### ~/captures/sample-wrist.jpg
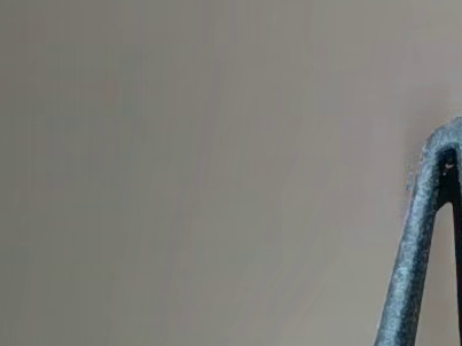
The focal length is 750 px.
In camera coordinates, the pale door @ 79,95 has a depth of 475 mm.
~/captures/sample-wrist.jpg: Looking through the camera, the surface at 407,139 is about 471 mm away.
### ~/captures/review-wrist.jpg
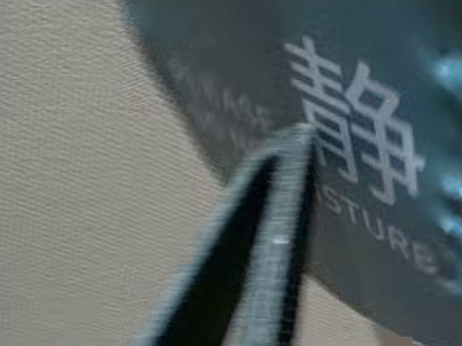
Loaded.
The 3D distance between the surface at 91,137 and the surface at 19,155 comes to 19 mm.
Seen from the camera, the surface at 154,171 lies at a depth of 223 mm.
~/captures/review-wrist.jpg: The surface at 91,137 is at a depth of 214 mm.
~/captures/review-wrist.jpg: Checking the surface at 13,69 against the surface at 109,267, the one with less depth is the surface at 13,69.
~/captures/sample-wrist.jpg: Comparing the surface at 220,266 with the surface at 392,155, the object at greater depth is the surface at 220,266.
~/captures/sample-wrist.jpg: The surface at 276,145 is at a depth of 484 mm.
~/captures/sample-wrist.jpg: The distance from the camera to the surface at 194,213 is 525 mm.
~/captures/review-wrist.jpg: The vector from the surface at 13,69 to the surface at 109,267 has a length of 68 mm.
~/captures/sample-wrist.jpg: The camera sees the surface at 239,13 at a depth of 431 mm.
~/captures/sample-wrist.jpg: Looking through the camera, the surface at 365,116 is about 465 mm away.
